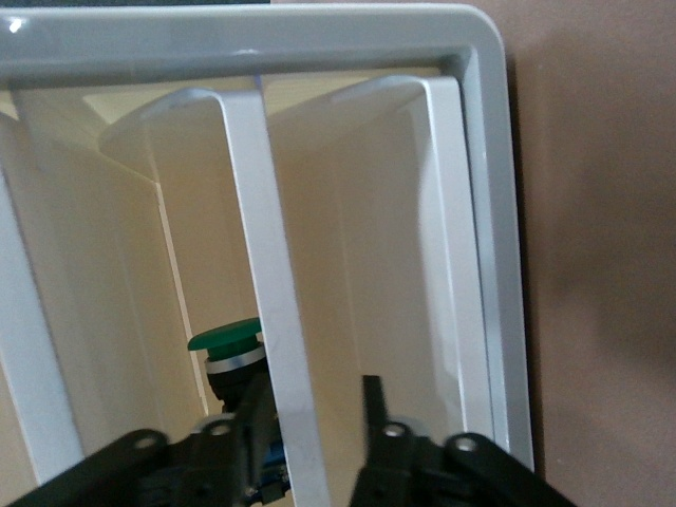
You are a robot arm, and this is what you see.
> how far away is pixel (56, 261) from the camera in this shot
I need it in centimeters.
12.1
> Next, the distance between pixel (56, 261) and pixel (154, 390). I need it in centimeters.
11.4
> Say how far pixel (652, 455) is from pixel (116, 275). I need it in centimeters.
20.9
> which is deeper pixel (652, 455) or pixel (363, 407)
pixel (363, 407)
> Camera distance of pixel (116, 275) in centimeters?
18.7
